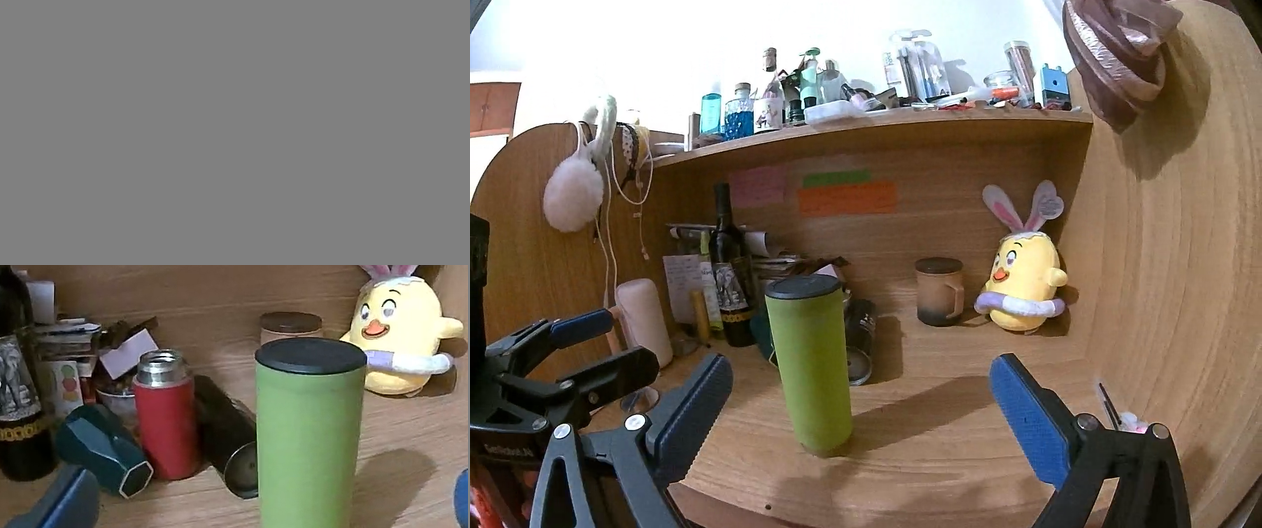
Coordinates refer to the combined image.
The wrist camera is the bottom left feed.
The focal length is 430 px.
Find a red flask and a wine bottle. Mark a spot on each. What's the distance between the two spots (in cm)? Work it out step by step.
Red flask: pixel (166, 420), depth ≈ 40.3 cm
Wine bottle: pixel (5, 350), depth ≈ 35.6 cm
Difference across the image ≈ 17.0 cm
Depth difference = 40.3 - 35.6 = 4.7 cm
Straight-line distance = √(difference across the image² + depth difference²) = √(17.0² + 4.7²) = 17.6 cm
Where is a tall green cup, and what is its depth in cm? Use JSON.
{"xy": [307, 466], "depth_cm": 24.2}
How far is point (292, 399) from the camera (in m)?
0.231
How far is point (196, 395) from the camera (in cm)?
49.7
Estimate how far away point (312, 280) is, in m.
0.682
